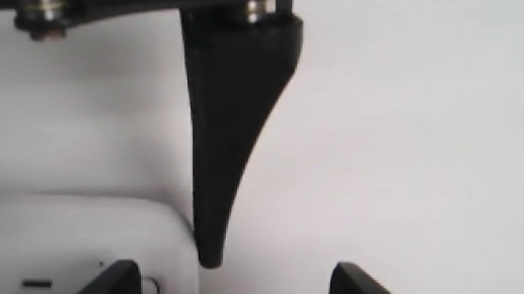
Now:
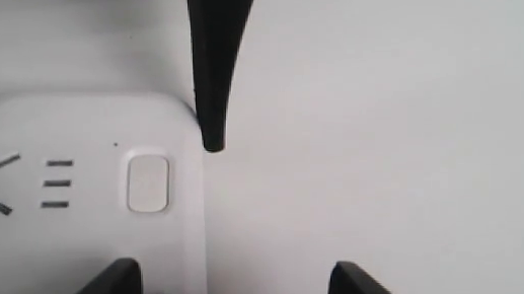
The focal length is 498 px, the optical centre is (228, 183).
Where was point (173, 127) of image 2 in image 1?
[167, 242]
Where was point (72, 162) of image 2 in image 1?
[50, 283]
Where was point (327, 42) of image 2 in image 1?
[339, 135]
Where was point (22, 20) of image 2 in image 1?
[15, 98]
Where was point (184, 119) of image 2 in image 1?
[180, 233]
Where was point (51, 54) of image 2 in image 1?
[43, 137]
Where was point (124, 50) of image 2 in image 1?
[121, 135]
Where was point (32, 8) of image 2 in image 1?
[27, 85]
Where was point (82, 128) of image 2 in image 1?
[66, 241]
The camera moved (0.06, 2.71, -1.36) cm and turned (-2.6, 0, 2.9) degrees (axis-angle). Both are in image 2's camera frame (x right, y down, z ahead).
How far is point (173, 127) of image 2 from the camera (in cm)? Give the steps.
Same point in image 1: (167, 242)
Lens distortion: small
Corrected for the turn = (167, 242) rotated by (2.6, 0, -2.9) degrees = (170, 222)
Disparity in y = 222 − 127 = 95 px
Pixels from centre = 222 − 183 = 39 px
Depth = (focal length × move down − pixels from centre × move ahead) ÷ disparity = (498 × 2.71 − 39 × (-1.36)) ÷ 95 = (1349.58 − (-53.04)) ÷ 95 = 1402.62 ÷ 95 = 14.8 cm
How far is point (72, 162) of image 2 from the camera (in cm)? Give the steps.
Same point in image 1: (50, 283)
Lens distortion: small
Corrected for the turn = (50, 283) rotated by (2.6, 0, -2.9) degrees = (56, 268)
Disparity in y = 268 − 162 = 106 px
Pixels from centre = 268 − 183 = 85 px
Depth = (focal length × move down − pixels from centre × move ahead) ÷ disparity = (498 × 2.71 − 85 × (-1.36)) ÷ 106 = (1349.58 − (-115.6)) ÷ 106 = 1465.18 ÷ 106 = 13.8 cm
